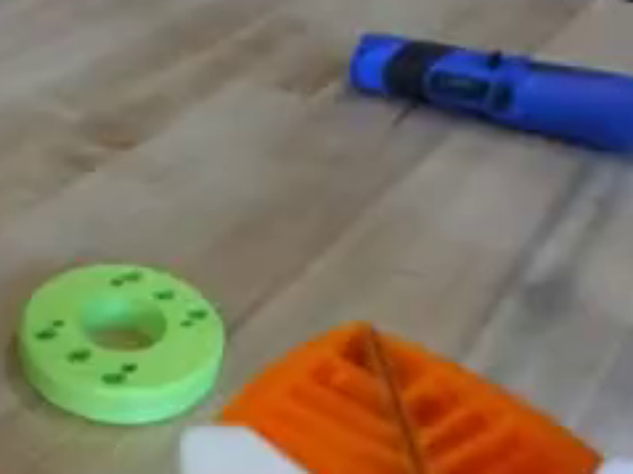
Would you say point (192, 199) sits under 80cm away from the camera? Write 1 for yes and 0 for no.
1

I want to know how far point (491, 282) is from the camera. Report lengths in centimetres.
53.0cm from the camera.

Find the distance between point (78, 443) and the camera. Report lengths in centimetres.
It's 37.7cm away.

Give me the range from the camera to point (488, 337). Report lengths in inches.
It's roughly 19.3in from the lens.

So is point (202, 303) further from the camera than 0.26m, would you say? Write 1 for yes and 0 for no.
1

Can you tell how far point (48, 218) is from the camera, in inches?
19.9in from the camera.

